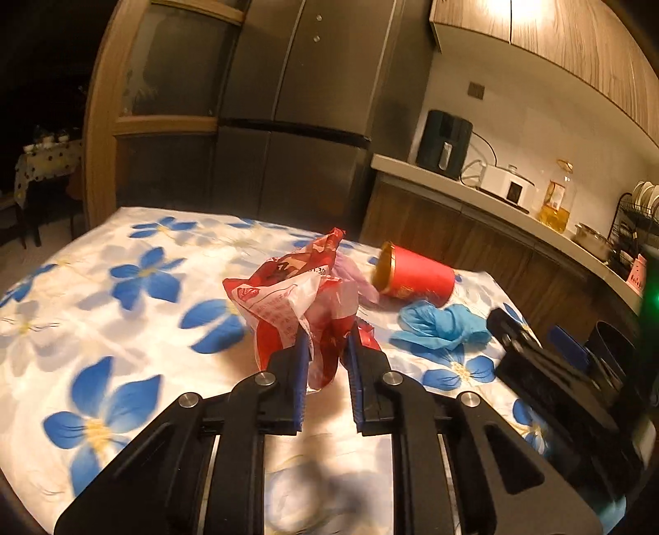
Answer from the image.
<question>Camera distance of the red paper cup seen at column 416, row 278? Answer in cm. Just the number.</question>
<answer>25.0</answer>
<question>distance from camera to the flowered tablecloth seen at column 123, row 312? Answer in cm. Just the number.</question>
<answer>16.3</answer>
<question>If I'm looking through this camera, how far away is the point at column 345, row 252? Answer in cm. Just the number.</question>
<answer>36.5</answer>
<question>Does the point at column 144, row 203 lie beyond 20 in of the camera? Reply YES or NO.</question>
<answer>YES</answer>
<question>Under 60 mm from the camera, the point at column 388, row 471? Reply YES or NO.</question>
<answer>NO</answer>
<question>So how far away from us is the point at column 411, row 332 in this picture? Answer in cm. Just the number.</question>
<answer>23.2</answer>
